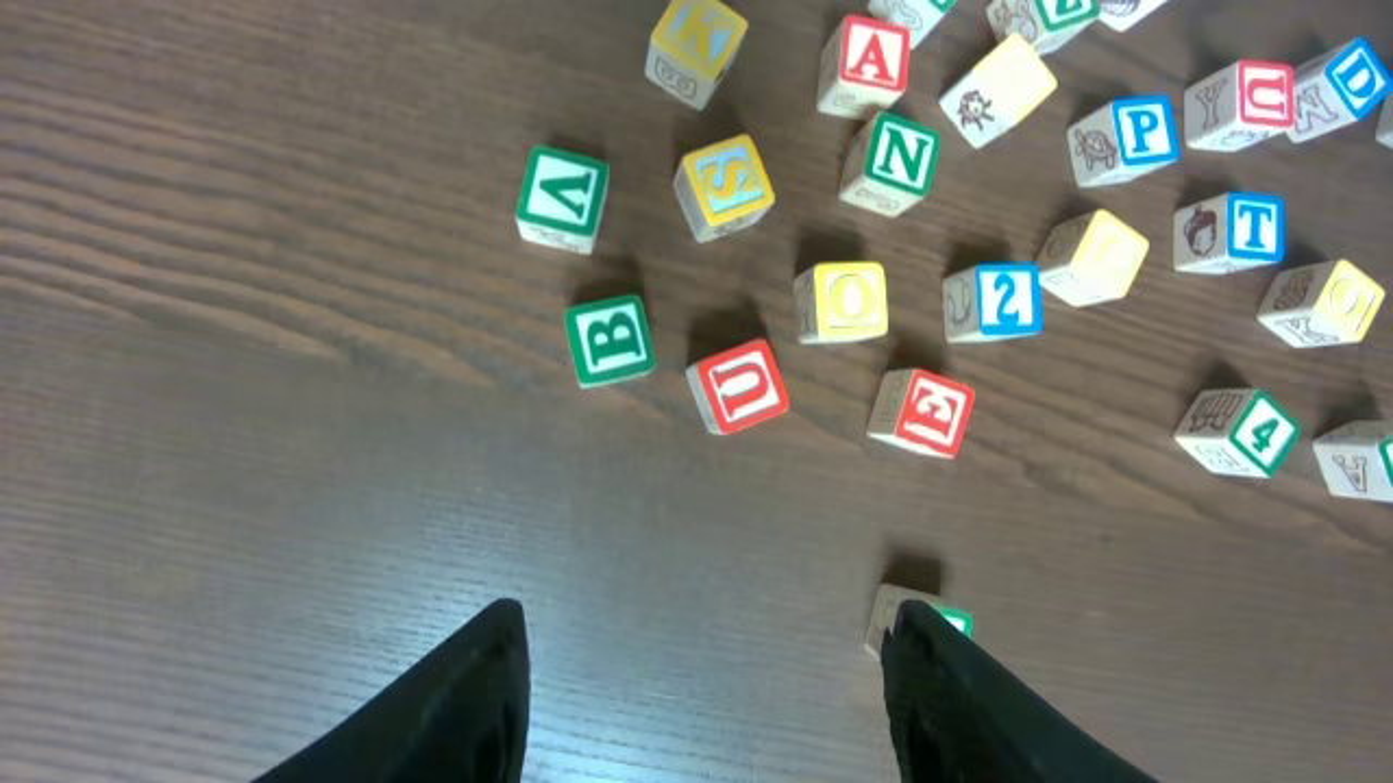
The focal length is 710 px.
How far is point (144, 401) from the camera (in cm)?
26.8
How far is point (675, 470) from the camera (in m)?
0.30
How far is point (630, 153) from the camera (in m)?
0.30
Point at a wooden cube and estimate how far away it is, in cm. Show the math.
Pixel: (1322, 301)
Edges: (1317, 267), (1325, 344)
Apparent span = sqrt((1325 - 1317)^2 + (344 - 267)^2) = 77 px
Physical span: about 3.8 cm
Depth = focal length * physical span / apparent span = 710 * 3.8 / 77 = 35.0 cm
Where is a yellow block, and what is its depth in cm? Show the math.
Pixel: (728, 177)
Edges: (715, 145), (743, 215)
Apparent span = sqrt((743 - 715)^2 + (215 - 145)^2) = 75 px
Physical span: about 3.0 cm
Depth = focal length * physical span / apparent span = 710 * 3.0 / 75 = 28.4 cm
